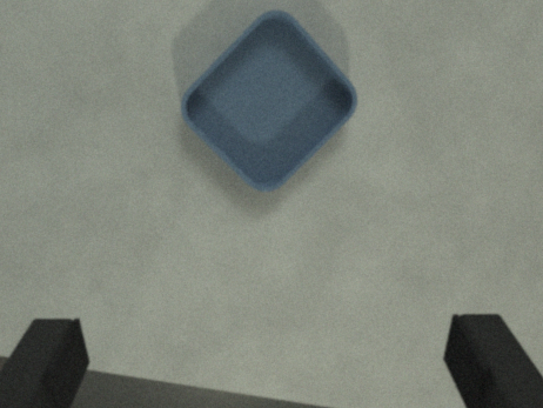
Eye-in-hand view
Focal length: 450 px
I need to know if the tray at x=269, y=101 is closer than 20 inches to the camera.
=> Yes.
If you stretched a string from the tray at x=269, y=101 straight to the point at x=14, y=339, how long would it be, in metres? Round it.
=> 0.27 metres.
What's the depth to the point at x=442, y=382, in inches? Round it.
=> 17 inches.
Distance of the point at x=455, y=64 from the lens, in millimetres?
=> 360 millimetres.
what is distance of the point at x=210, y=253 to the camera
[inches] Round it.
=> 14 inches.
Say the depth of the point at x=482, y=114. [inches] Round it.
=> 15 inches.
